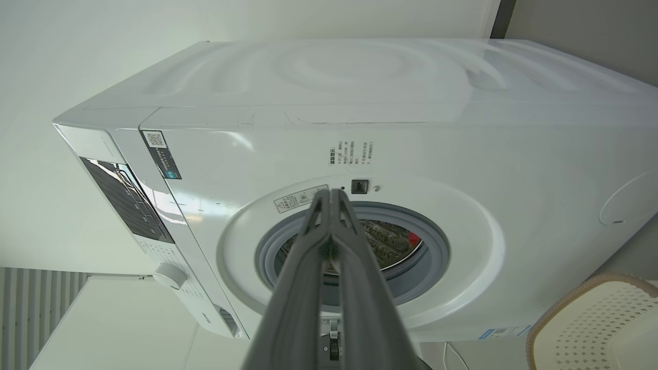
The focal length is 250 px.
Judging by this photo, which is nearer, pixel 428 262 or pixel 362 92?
pixel 362 92

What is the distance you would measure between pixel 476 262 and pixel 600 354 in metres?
0.297

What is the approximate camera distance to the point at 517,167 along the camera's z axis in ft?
0.981

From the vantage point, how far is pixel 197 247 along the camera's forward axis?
1.314ft

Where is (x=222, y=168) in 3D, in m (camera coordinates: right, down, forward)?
(-0.125, -0.017, 0.300)

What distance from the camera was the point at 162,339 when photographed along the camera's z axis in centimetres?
110.7

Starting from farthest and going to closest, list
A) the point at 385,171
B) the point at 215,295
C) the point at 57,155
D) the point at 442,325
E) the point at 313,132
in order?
the point at 57,155 > the point at 442,325 > the point at 215,295 > the point at 385,171 > the point at 313,132

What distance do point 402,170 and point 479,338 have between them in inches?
23.86

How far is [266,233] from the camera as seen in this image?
1.321 ft

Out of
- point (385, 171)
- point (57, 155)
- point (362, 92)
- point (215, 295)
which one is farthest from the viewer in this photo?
point (57, 155)

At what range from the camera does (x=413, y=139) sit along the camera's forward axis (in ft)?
0.902

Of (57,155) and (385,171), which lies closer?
(385,171)

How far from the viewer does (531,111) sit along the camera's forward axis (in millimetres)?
287

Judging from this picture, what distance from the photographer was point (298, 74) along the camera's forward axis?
1.338 feet

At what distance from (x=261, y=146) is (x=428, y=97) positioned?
217 millimetres

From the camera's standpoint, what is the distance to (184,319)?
1153 mm

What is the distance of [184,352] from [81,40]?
1.209 m

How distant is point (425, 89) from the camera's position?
347 mm

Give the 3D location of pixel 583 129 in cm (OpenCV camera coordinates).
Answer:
(28.1, -5.9, 26.9)

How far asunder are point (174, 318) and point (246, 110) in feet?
4.265

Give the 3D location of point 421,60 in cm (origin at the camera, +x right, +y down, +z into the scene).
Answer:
(17.8, -23.2, 48.1)

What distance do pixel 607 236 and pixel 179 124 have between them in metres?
0.638

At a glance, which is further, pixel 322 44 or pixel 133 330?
pixel 133 330
